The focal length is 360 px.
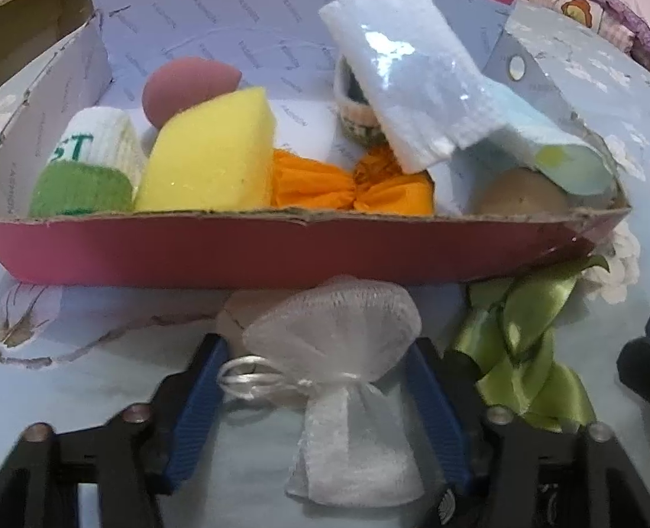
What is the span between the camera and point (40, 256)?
10.2 centimetres

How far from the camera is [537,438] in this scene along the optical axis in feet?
0.22

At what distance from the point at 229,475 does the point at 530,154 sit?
157mm

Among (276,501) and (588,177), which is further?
(588,177)

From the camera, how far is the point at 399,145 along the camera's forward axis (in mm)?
127

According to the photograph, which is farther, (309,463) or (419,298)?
(419,298)

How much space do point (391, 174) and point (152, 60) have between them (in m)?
0.19

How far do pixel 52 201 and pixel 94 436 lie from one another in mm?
81

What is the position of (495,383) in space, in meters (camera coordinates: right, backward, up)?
(0.061, -0.115, -0.043)

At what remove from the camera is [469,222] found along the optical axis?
0.335ft

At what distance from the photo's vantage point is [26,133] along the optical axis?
0.390 ft

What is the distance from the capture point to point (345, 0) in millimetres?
108

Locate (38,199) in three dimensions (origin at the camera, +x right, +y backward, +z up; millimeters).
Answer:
(-103, -99, 22)

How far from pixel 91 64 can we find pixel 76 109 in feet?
0.12

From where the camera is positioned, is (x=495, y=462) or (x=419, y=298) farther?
(x=419, y=298)

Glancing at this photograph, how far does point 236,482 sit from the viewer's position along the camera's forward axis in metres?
0.10

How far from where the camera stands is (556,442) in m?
0.07

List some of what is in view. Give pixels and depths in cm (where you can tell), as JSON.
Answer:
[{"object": "pink box", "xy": [271, 248], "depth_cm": 10.6}, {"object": "green ribbon", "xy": [520, 348], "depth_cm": 12.2}, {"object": "white mesh pouch", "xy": [342, 366]}]
